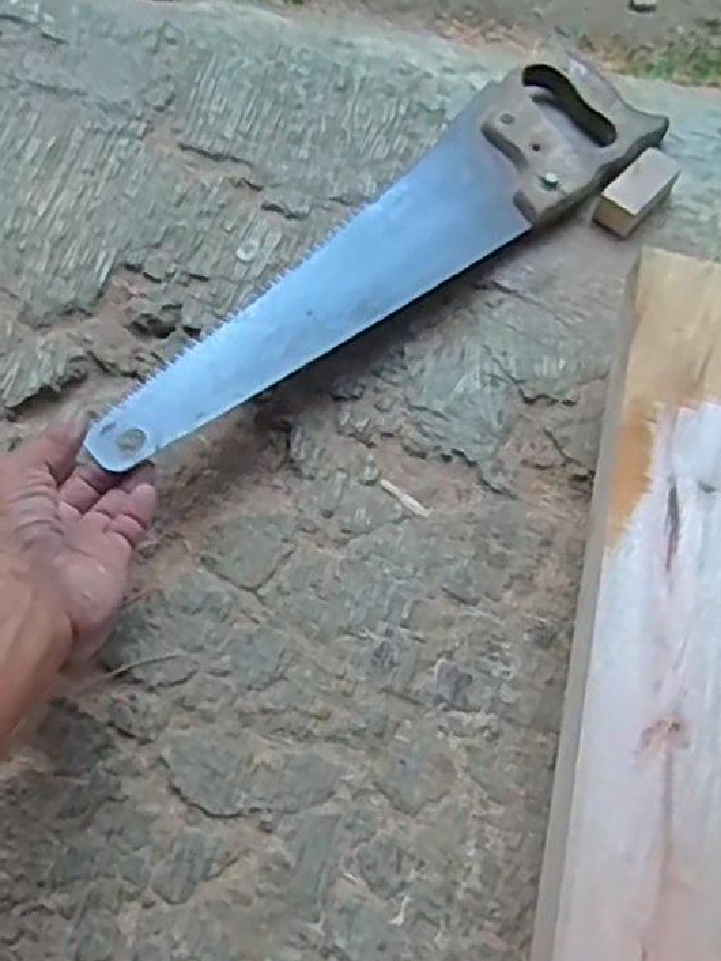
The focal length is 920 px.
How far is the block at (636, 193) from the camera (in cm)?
68.5
